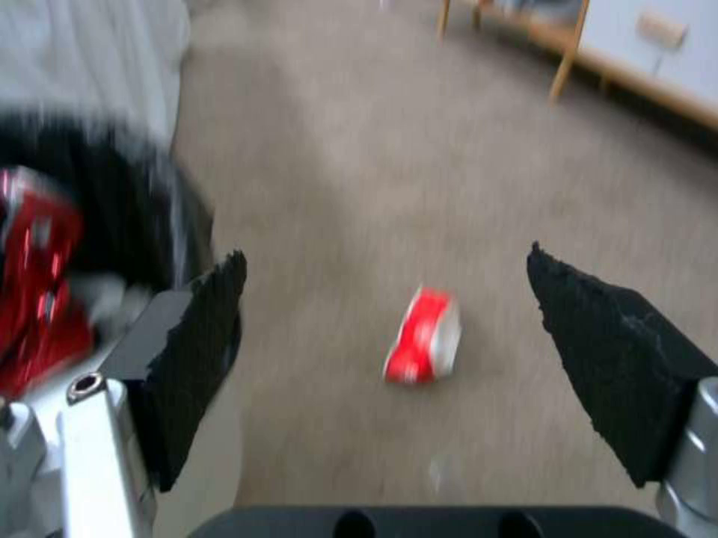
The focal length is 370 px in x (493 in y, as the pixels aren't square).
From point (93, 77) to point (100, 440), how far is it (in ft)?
2.814

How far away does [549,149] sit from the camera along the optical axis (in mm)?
1043

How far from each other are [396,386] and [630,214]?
0.670 metres

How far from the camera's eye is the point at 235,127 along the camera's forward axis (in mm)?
1221

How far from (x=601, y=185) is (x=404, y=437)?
2.464 ft

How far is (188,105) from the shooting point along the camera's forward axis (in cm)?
135.2

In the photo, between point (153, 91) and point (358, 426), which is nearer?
point (358, 426)

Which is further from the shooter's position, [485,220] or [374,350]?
[485,220]

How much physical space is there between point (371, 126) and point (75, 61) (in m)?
0.771

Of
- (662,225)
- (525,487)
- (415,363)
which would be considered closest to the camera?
(525,487)

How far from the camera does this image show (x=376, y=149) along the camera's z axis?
3.576ft

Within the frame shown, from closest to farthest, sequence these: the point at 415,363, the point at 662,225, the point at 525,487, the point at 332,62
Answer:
1. the point at 525,487
2. the point at 415,363
3. the point at 662,225
4. the point at 332,62

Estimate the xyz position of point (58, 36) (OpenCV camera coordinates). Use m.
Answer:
(-0.517, -0.303, 0.625)

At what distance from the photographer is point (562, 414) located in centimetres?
55.3

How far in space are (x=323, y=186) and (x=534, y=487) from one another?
0.708 metres

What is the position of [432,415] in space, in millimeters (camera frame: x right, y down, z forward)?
(113, 168, 564)

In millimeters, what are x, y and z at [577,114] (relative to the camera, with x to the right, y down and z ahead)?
(704, -380, 1175)

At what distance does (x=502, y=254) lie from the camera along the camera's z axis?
782 mm

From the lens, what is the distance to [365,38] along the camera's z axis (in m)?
1.786

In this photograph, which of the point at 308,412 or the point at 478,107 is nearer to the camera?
the point at 308,412

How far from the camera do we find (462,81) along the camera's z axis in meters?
1.391

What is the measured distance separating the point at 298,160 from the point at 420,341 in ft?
2.092

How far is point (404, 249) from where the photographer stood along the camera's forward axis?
2.646ft
